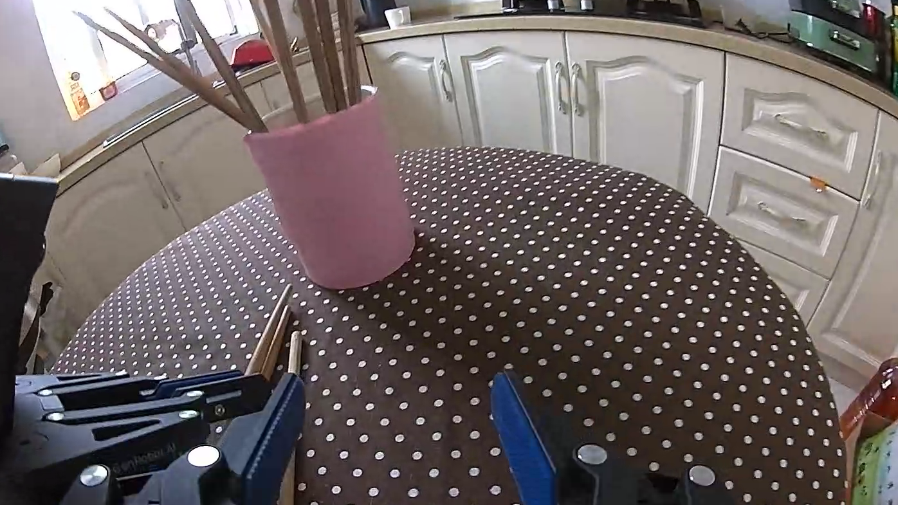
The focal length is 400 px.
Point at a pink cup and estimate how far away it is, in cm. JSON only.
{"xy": [329, 172], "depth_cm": 19.8}
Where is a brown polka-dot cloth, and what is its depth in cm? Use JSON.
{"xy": [586, 277], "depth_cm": 20.5}
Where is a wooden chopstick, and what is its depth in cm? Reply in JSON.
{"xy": [325, 24], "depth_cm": 15.1}
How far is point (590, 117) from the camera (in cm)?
85.5
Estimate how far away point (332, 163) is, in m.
0.195
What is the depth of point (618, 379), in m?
0.152
